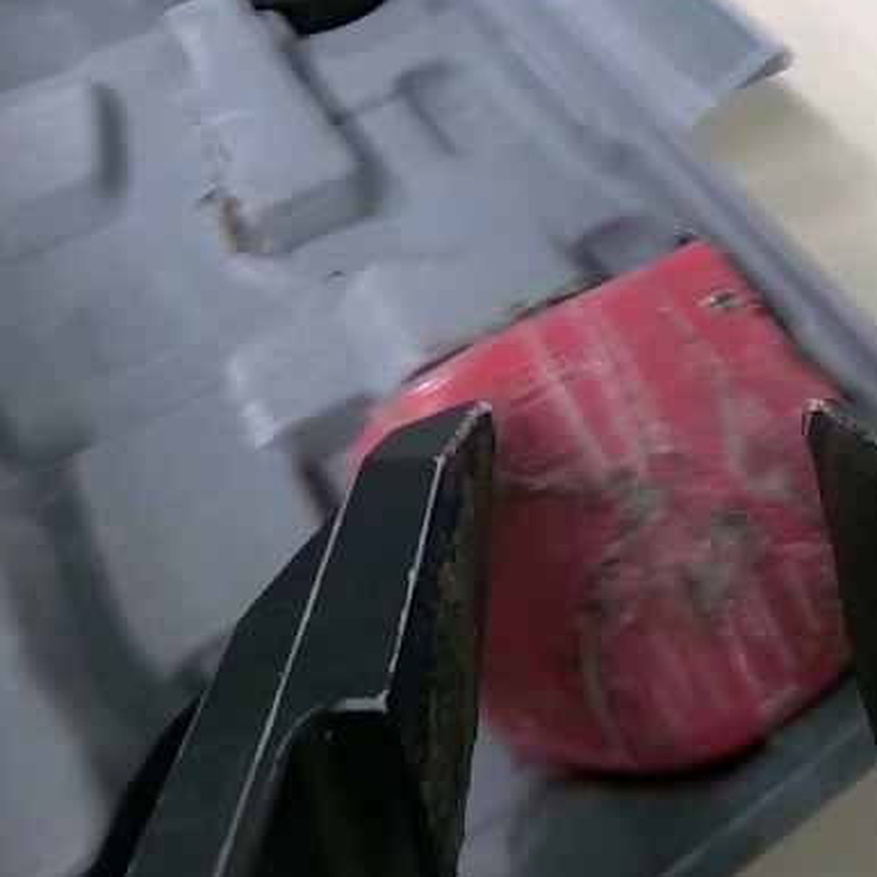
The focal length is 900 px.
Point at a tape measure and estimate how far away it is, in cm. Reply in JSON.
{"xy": [634, 518], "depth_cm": 10.1}
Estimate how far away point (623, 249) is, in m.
0.14
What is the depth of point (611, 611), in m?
0.10
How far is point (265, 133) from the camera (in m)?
0.15
